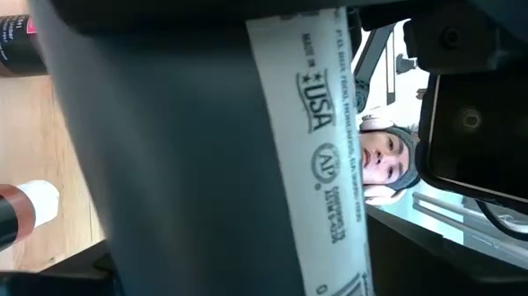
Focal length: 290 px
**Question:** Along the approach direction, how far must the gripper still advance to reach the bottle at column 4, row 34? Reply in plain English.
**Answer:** For the fingertips to be even with the bottle at column 4, row 34, the arm must advance 0.069 m.

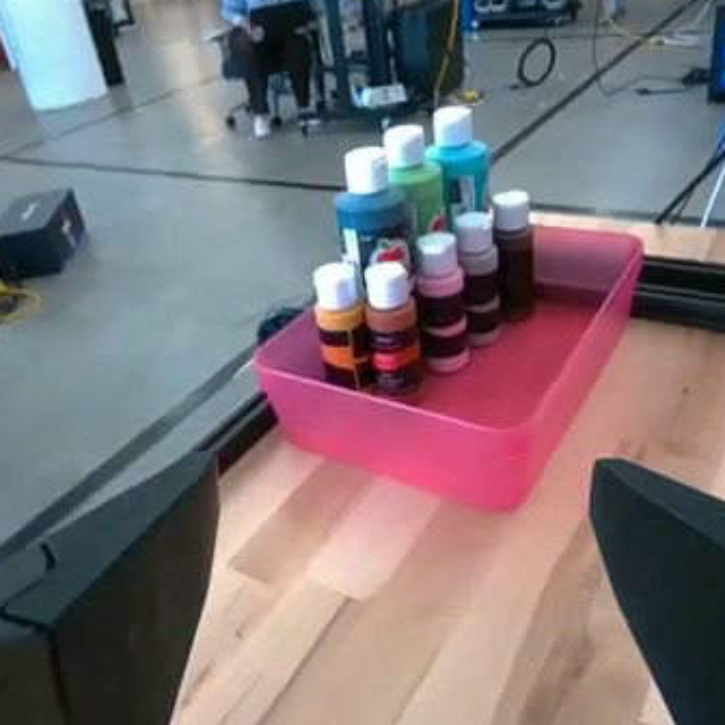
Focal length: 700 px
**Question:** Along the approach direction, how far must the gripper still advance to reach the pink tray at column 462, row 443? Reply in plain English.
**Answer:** For the fingertips to be even with the pink tray, the arm must advance 0.239 m.

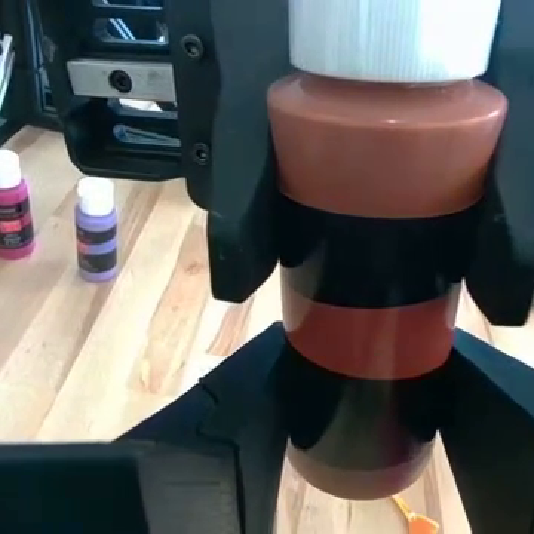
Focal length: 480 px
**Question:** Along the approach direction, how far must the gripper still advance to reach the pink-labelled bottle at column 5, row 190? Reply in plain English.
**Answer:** For the fingertips to be even with the pink-labelled bottle at column 5, row 190, the arm must advance 0.296 m.

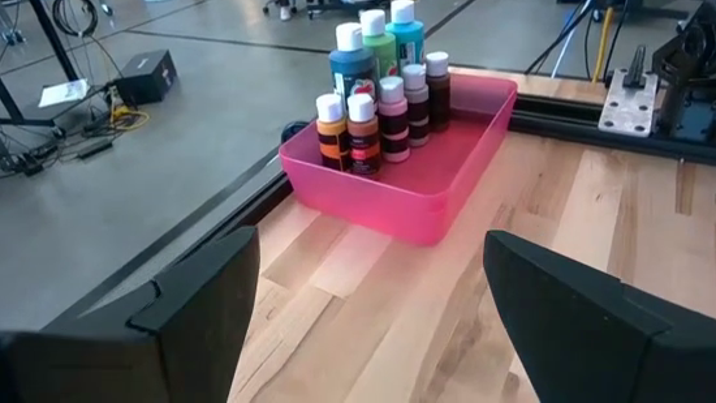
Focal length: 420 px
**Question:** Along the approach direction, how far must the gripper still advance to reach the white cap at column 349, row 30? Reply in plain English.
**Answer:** For the fingertips to be even with the white cap at column 349, row 30, the arm must advance 0.366 m.

